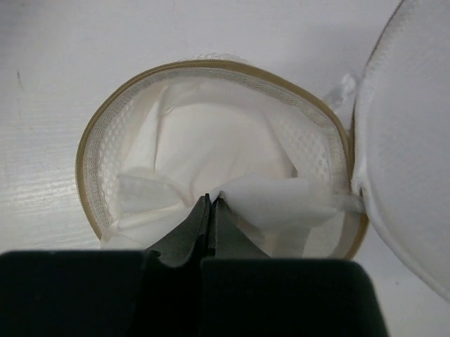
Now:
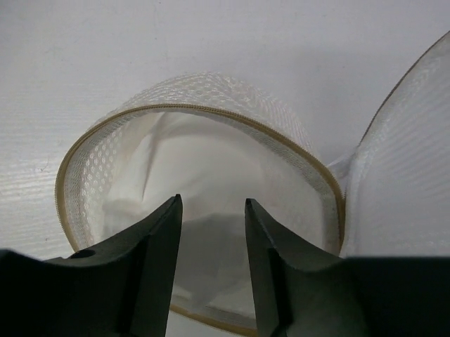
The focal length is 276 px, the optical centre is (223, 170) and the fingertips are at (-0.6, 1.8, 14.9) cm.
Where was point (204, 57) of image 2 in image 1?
[219, 43]
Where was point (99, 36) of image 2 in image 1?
[126, 28]
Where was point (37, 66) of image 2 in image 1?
[71, 55]
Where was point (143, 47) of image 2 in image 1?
[165, 36]
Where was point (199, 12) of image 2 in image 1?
[213, 4]
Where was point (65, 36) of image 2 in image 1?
[96, 28]
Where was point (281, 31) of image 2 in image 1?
[288, 20]
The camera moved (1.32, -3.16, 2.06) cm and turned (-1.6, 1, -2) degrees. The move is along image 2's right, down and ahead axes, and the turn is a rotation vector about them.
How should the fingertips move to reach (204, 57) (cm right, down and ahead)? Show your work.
In image 1: (219, 43)
Lens distortion: small
With the camera's turn undone = (219, 43) rotated by (1.6, -1, 2) degrees = (219, 33)
Parallax in y = 33 - 57 = -24 px
Pixels from centre = 33 - 170 = -137 px
Depth = (focal length * move down - pixels from centre * move ahead) / parallax = (276 * (-3.16) - (-137) * 2.06) / (-24) = (-872.16 - (-282.22)) / (-24) = -589.94 / (-24) = 24.6 cm
Right of the camera ≈ -1.8 cm
Down from the camera ≈ -10.2 cm
From the fingertips = (right, down, depth) - fingertips = (-1.8, -10.2, 24.6) - (-0.6, 1.8, 14.9) = (-1.2, -12.0, 9.7) cm
Between the fingers? no
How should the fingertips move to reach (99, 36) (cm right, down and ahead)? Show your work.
In image 1: (126, 28)
Lens distortion: small
With the camera's turn undone = (126, 28) rotated by (1.6, -1, 2) degrees = (124, 14)
Parallax in x = 124 - 99 = 25 px
Pixels from centre = 124 - 223 = -99 px
Depth = (focal length * move right - pixels from centre * move ahead) / parallax = (276 * 1.32 - (-99) * 2.06) / 25 = (364.32 - (-203.94)) / 25 = 568.26 / 25 = 22.7 cm
Right of the camera ≈ -10.4 cm
Down from the camera ≈ -11.1 cm
From the fingertips = (right, down, depth) - fingertips = (-10.4, -11.1, 22.7) - (-0.6, 1.8, 14.9) = (-9.8, -12.9, 7.8) cm
Between the fingers? no
